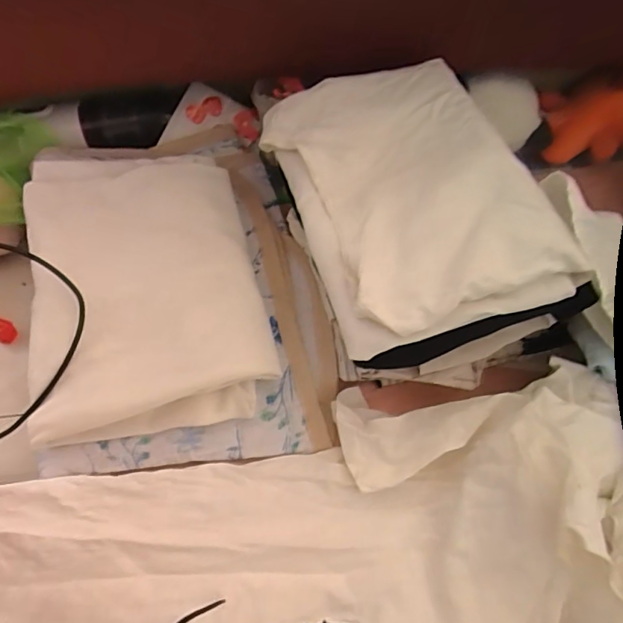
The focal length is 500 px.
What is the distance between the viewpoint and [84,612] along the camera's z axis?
1.303ft

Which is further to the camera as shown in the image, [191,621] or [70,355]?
[70,355]

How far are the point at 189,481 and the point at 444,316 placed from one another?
267mm

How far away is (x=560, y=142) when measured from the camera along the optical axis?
70.9 centimetres

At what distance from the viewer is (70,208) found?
528 mm

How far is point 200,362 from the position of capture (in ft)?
1.449

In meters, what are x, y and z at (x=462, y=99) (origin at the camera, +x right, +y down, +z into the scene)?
(0.153, -0.215, 0.508)

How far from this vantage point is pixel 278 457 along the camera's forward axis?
0.466 metres

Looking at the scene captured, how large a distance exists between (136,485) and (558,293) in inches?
15.38

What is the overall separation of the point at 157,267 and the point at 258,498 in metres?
0.239

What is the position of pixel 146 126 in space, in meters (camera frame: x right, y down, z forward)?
(-0.228, -0.255, 0.690)

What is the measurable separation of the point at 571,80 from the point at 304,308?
0.561 meters

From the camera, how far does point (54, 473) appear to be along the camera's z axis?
1.454 ft

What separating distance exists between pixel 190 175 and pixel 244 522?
1.204 ft

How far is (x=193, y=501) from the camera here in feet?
1.445

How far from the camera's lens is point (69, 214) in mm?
525

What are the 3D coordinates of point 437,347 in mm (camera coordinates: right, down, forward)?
(103, 30, 408)

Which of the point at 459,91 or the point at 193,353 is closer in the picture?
the point at 193,353

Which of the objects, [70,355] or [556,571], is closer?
[556,571]

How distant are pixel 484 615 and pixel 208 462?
262 mm

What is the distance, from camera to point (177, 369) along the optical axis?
17.38 inches

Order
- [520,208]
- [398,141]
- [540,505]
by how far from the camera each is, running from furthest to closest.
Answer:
[398,141] → [520,208] → [540,505]

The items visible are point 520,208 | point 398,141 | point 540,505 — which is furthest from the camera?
point 398,141
